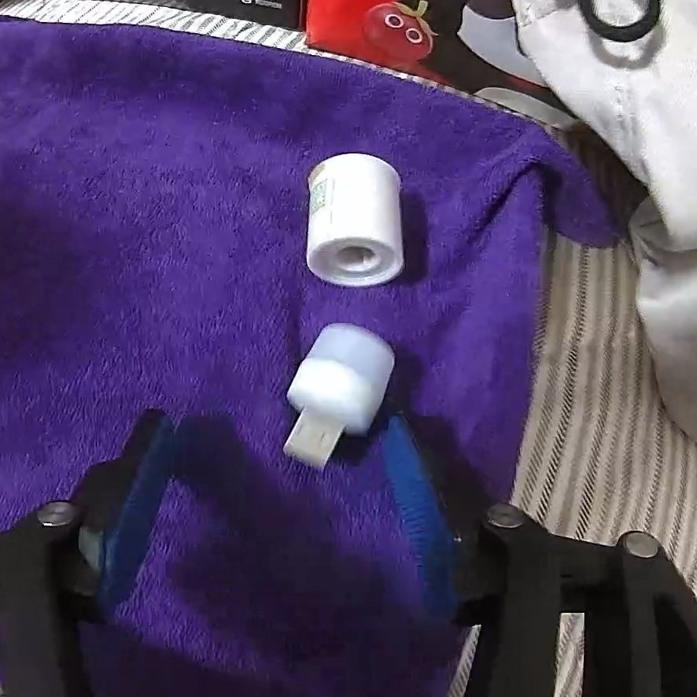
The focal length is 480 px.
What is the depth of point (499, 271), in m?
0.129
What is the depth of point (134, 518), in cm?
8.1
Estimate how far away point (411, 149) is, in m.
0.158
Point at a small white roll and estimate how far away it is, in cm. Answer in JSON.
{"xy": [355, 193], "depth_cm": 13.6}
